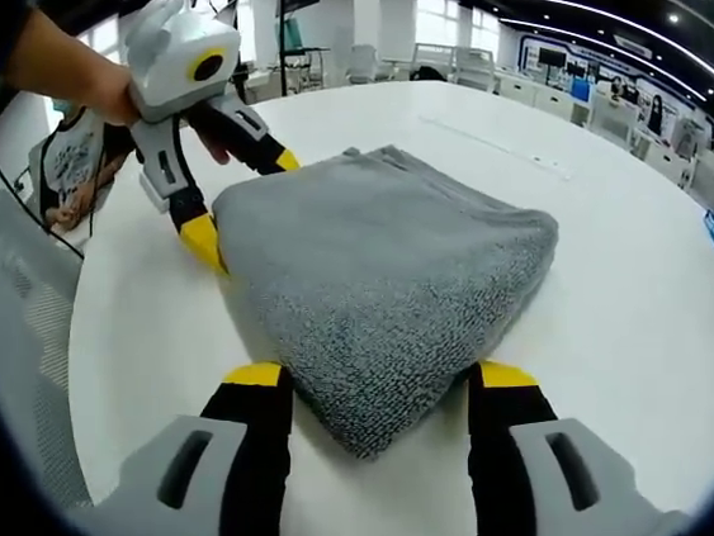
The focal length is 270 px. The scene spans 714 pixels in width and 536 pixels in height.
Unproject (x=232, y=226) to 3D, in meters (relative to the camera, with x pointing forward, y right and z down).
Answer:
(0.165, -0.083, -0.027)

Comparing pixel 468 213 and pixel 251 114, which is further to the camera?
pixel 251 114

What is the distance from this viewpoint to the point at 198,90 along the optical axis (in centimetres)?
13.6

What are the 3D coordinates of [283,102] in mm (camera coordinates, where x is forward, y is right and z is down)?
(605, -206, -442)

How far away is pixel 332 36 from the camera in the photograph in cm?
335.3

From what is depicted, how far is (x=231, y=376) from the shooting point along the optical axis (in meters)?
0.09

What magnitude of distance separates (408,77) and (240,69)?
2.39 metres

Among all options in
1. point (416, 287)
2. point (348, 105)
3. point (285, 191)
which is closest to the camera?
point (416, 287)

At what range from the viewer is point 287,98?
2.104ft

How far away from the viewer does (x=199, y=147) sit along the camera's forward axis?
403mm

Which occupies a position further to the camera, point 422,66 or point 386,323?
point 422,66

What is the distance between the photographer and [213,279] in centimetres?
17.7

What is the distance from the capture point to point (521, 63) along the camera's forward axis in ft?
13.83

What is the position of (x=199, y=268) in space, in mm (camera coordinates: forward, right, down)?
(185, -123, 2)

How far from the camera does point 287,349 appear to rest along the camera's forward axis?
0.11 meters

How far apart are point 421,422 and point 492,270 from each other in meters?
0.08

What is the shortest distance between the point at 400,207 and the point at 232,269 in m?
0.12

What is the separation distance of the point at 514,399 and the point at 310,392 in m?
0.08

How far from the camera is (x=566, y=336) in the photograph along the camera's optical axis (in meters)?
0.13

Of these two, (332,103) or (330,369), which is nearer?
(330,369)

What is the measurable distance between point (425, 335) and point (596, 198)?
13.46 inches

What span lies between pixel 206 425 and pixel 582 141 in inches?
31.48

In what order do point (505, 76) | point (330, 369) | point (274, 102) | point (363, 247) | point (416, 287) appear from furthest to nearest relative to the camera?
point (505, 76) → point (274, 102) → point (363, 247) → point (416, 287) → point (330, 369)
